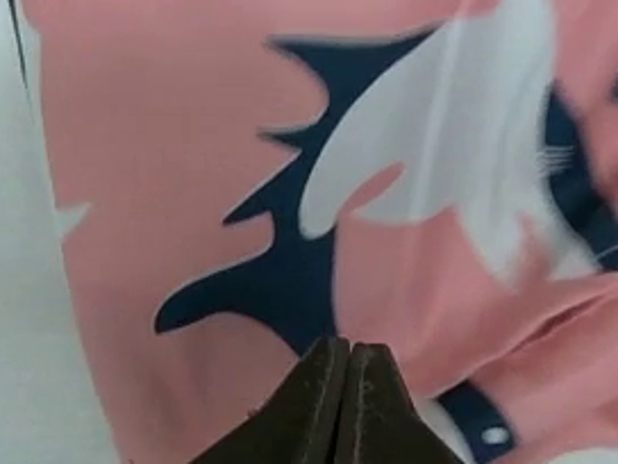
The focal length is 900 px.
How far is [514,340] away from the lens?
277 millimetres

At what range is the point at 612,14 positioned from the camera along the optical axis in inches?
9.86

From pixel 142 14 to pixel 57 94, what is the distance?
0.102 feet

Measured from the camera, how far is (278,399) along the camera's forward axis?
0.113 m

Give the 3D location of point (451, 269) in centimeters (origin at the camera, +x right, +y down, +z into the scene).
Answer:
(4.4, 1.2, 27.2)

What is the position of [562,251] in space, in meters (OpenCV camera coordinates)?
(0.080, 0.006, 0.275)

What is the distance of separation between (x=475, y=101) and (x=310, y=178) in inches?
2.07

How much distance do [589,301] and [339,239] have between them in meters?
0.083

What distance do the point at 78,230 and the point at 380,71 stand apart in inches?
3.77

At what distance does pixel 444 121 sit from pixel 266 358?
0.295ft

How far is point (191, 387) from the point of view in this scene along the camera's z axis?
0.917 ft

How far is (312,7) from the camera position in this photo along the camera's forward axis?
0.240 meters

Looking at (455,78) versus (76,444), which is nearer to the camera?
(455,78)

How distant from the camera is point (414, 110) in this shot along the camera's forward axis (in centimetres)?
25.4

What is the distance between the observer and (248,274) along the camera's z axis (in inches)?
10.53

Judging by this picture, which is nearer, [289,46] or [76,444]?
[289,46]

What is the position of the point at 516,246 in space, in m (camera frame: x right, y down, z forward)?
(0.065, 0.005, 0.272)

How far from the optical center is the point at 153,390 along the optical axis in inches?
10.96

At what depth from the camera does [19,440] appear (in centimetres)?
28.4

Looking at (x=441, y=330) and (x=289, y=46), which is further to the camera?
(x=441, y=330)

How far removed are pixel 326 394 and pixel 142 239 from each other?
15.6cm
